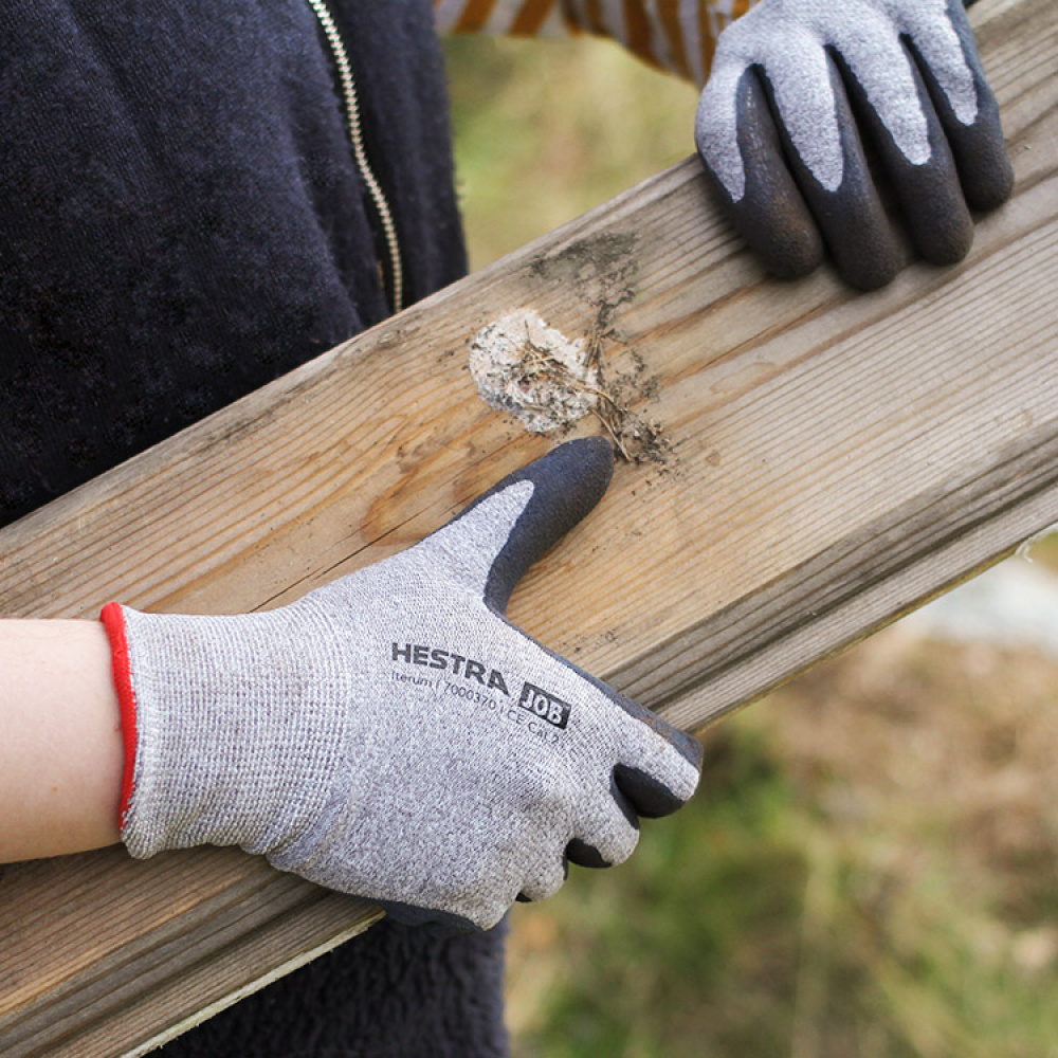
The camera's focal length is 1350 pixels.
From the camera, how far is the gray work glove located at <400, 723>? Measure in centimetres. 41.8
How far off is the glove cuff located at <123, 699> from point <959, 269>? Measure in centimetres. 31.4
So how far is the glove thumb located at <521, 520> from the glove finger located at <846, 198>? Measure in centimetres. 15.1
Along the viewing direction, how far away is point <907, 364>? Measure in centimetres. 47.0
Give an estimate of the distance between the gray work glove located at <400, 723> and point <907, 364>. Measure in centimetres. 21.4
